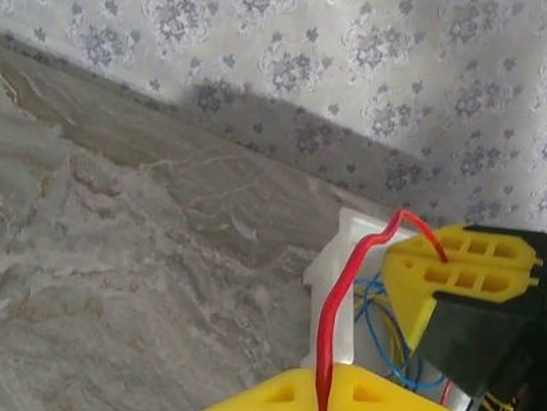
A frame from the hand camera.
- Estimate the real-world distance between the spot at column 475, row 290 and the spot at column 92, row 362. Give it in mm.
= 287
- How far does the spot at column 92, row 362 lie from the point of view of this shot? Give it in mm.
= 381
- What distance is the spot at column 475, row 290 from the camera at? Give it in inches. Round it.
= 8
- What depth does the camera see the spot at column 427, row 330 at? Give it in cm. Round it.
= 21
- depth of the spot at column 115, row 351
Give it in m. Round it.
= 0.39
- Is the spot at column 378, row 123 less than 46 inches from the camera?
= yes
